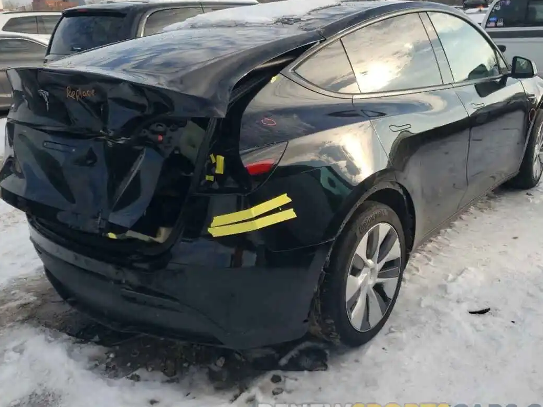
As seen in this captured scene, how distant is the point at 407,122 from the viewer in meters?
2.74

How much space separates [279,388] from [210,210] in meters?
0.97

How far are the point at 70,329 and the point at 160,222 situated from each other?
1222 millimetres

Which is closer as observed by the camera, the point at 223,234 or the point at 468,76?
the point at 223,234

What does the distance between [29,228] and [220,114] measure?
1.42 m

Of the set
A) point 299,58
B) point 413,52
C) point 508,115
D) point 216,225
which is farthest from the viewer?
point 508,115

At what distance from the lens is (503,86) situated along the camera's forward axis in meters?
3.96

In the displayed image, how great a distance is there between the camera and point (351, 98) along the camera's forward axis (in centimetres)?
250

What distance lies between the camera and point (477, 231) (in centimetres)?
398

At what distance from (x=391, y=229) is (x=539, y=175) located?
9.66ft

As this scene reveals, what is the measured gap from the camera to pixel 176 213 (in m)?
2.05

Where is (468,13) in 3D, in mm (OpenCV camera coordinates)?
(7394, -7132, 19076)

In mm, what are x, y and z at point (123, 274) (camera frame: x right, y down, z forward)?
(-634, 303, 2189)

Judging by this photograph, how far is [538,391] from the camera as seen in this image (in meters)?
2.34

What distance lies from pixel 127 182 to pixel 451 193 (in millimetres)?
2115

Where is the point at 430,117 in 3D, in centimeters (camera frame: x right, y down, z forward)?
(91, -50, 293)

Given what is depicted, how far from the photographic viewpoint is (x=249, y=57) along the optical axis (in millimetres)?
2162

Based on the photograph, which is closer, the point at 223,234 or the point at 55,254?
the point at 223,234

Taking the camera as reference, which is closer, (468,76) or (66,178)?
(66,178)

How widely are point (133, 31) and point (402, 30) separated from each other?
3.63m

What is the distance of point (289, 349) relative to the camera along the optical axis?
8.78 feet

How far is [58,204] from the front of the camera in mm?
2228

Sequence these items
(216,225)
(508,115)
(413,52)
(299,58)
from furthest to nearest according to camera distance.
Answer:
(508,115), (413,52), (299,58), (216,225)
